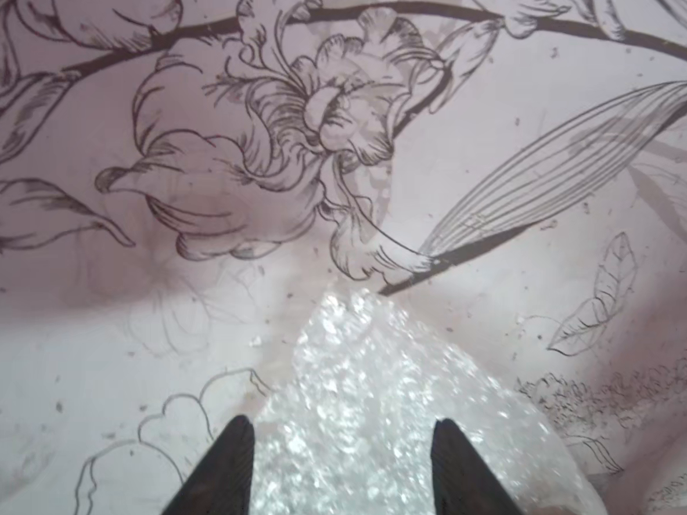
- the point at (30, 443) camera distance (metres): 0.125
- the point at (125, 418) or the point at (666, 201) in front: point at (125, 418)
- the point at (668, 78) vs the point at (588, 419) nearer: point at (668, 78)
